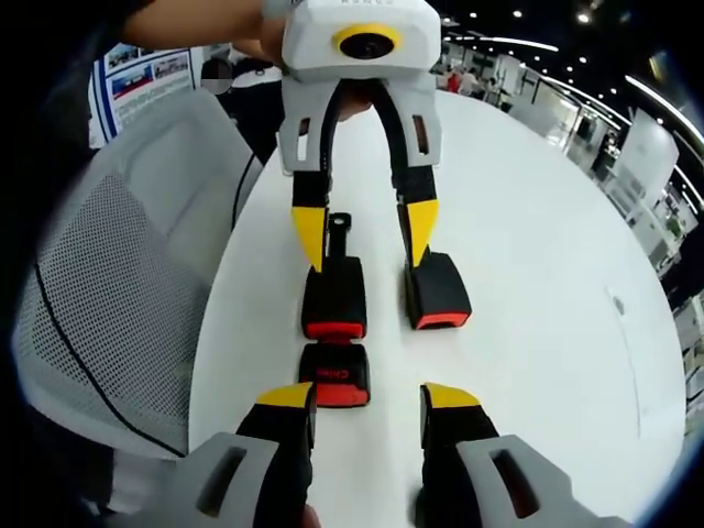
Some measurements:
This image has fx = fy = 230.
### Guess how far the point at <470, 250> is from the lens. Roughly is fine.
26 cm

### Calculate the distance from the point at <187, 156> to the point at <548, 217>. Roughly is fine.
61 cm

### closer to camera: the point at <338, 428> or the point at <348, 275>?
The point at <338, 428>

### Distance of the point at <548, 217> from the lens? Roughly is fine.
33 cm

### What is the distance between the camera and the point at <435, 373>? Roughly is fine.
18 cm

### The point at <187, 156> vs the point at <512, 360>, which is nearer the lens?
The point at <512, 360>

